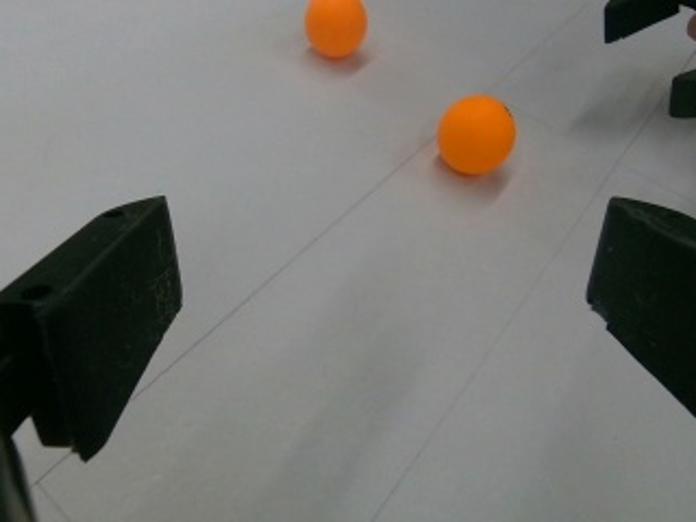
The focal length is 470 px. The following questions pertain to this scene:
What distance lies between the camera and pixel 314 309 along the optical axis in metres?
0.201

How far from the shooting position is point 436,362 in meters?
0.193

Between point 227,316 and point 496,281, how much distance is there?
12.2cm

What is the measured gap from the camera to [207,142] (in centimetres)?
25.6

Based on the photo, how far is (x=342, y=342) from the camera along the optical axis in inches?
7.63

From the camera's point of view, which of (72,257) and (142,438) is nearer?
(72,257)

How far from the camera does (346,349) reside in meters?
0.192

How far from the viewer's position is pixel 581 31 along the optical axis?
1.219 ft

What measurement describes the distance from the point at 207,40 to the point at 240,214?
0.156 meters

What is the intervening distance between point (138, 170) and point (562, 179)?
0.229m

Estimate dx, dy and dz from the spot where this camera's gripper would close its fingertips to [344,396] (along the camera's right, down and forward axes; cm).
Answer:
(-0.7, 5.7, 7.3)

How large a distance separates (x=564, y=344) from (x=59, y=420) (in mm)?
192

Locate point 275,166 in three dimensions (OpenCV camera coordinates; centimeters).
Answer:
(-3.8, -5.0, 25.0)

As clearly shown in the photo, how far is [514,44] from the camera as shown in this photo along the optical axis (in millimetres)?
348

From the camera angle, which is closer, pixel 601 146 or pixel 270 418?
pixel 270 418

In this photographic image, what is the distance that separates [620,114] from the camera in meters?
0.309

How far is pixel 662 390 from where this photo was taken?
19.4cm

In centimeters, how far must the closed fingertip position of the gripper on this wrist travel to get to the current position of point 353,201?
13.5

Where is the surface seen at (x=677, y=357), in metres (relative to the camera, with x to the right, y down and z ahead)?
(0.053, 0.016, 0.075)

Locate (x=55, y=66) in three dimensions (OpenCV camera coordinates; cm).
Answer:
(-17.5, -11.6, 28.2)

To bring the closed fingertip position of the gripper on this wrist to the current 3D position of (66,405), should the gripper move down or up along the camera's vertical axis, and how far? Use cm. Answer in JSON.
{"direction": "down", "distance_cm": 2.5}

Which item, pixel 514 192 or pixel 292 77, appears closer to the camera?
pixel 514 192

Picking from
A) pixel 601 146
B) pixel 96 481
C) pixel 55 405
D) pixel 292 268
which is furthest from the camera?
pixel 601 146

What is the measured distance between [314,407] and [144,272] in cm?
10.9

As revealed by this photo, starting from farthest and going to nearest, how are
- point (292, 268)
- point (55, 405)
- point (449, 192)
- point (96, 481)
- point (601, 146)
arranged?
1. point (601, 146)
2. point (449, 192)
3. point (292, 268)
4. point (96, 481)
5. point (55, 405)

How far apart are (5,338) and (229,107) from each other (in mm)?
234

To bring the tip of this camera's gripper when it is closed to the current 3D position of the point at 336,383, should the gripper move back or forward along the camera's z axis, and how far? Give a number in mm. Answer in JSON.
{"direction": "forward", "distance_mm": 76}
